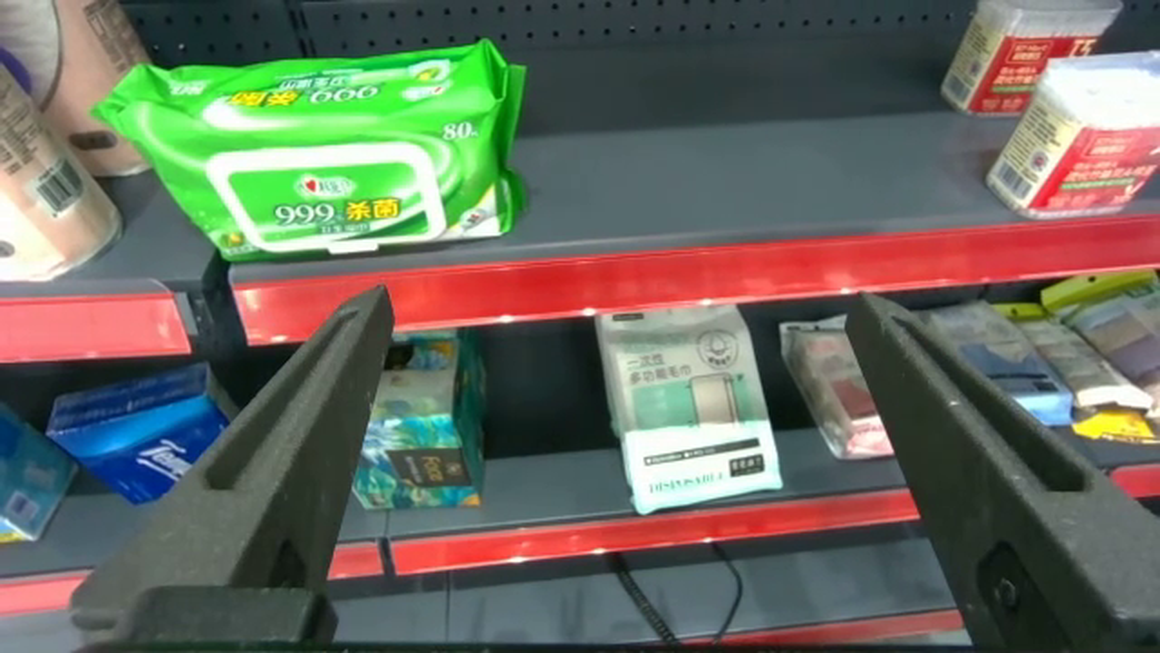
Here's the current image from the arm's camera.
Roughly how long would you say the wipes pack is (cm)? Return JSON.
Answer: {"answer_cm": 19.1}
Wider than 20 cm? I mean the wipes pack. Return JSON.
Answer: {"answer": false}
